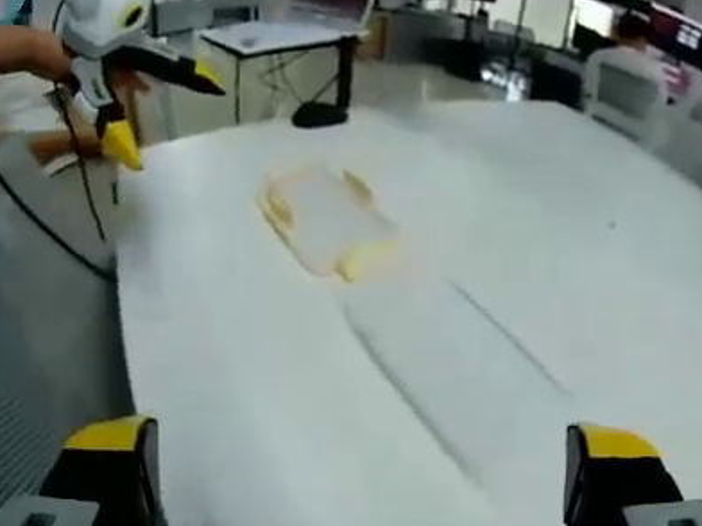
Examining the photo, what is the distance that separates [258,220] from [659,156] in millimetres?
1050

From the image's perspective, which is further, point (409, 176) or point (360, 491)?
point (409, 176)

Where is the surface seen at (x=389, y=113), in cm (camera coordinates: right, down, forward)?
(7.5, -29.2, 69.9)

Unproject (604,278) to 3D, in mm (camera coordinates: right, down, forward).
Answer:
(284, 18, 358)

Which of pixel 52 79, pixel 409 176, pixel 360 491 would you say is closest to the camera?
pixel 360 491

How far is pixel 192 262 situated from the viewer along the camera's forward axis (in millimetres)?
345

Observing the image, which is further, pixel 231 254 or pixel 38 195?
pixel 231 254

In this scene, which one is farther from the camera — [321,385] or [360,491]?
[321,385]

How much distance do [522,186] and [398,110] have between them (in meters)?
0.34

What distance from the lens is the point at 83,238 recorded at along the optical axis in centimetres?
29.3

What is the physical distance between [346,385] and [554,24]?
579.9cm

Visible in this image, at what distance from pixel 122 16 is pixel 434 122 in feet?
1.88

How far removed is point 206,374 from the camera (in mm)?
254

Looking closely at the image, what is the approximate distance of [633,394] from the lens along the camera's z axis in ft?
0.80

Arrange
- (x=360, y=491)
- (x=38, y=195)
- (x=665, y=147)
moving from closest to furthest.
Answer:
1. (x=360, y=491)
2. (x=38, y=195)
3. (x=665, y=147)

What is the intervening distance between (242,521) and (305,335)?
148 mm

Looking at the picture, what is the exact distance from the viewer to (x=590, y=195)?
0.51m

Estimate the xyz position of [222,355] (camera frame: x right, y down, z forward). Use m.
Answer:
(-0.096, 0.069, 0.269)

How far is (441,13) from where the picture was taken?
172.18 inches

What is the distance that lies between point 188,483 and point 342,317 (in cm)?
17.4

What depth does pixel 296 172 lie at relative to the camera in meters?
0.48

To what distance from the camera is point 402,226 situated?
40.4cm

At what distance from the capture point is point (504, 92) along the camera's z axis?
3823mm
